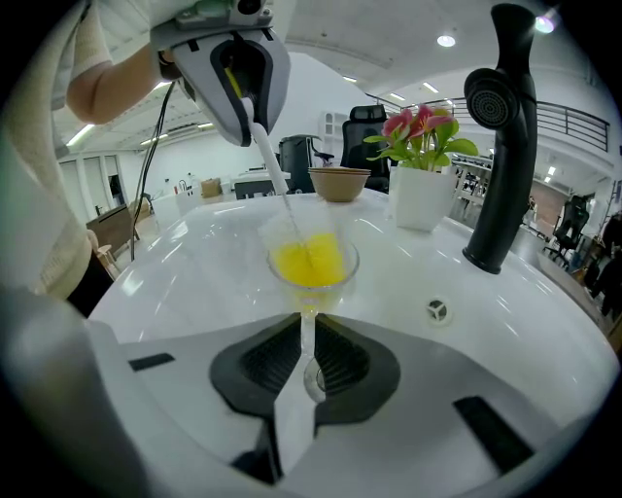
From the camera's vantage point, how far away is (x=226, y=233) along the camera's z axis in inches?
6.65

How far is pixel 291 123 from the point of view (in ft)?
8.203

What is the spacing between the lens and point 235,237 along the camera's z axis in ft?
0.532

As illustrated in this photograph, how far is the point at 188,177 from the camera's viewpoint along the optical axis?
3.352m

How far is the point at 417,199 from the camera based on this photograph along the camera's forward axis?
13.3 centimetres

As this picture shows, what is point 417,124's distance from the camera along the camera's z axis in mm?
105

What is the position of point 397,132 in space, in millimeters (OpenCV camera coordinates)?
(90, -115, 116)

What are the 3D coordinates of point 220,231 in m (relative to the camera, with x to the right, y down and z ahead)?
(-0.119, -0.017, 0.176)

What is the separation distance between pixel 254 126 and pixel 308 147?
8.693 ft

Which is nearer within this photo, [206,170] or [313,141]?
[313,141]

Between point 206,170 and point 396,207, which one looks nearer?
point 396,207

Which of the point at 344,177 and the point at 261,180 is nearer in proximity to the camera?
the point at 344,177

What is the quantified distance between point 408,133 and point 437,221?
10.0cm

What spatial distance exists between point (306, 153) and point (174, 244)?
8.607 feet

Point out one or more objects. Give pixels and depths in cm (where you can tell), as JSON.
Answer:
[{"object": "white shaft", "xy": [270, 168], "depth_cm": 9.4}, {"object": "clear stemmed cup", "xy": [313, 256]}, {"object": "drain", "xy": [437, 310]}]

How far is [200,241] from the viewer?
151mm

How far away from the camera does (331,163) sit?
1245 mm
